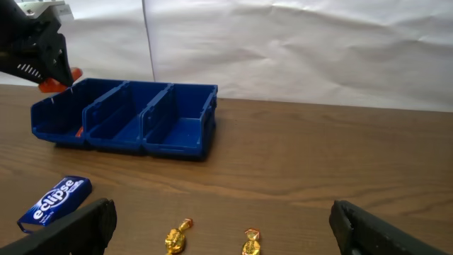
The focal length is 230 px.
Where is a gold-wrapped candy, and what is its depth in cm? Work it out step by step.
Pixel: (175, 240)
Endpoints: (169, 233), (185, 239)
Size in the image = sqrt((185 - 169)**2 + (239 - 233)**2) = 17 px
True size ~ 1.9 cm
Depth = focal length * true size / size in the image = 230 * 1.9 / 17 = 25.7 cm
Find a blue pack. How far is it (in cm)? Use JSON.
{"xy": [64, 198], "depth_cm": 28.8}
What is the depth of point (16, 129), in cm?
46.9
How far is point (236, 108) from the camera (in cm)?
57.1
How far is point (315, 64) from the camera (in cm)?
54.2
